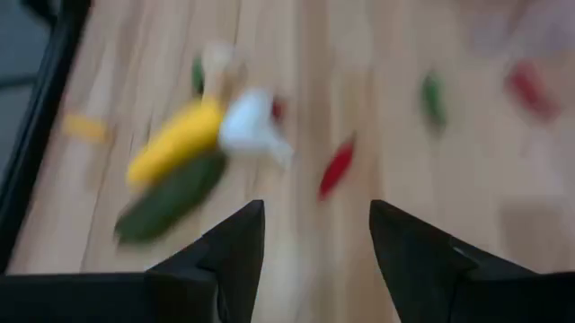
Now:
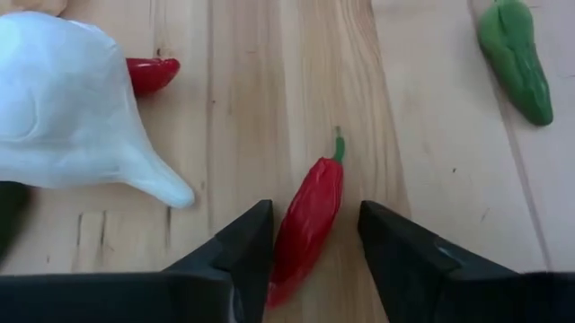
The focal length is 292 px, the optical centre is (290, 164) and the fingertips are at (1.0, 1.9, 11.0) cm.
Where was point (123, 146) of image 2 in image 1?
[270, 138]
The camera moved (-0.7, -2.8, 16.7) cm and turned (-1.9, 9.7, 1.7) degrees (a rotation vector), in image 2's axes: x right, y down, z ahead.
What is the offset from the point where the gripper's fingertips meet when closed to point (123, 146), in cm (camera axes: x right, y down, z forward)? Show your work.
Same point in image 1: (270, 138)
Lens distortion: small
With the camera's turn undone = (270, 138) rotated by (1.9, -9.7, -1.7) degrees = (218, 129)
Shift in x = 218 − 123 = 95 px
Pixels from centre = 218 − 290 = -72 px
Depth = (focal length × move right − pixels from centre × move ahead) / shift = (292 × (-0.7) − (-72) × 16.7) / 95 = (-204.4 − (-1202.4)) / 95 = 998 / 95 = 10.5 cm
Right of the camera = (x − centre x) × depth / focal length = (123 − 290) × 10.5 / 292 = -6.0 cm
Down from the camera = (y − centre y) × depth / focal length = (146 − 164) × 10.5 / 292 = -0.6 cm
From the fingertips = (right, down, depth) − fingertips = (-6.0, -0.6, 10.5) − (1.0, 1.9, 11.0) = (-7.0, -2.5, -0.5) cm
Between the fingers? no
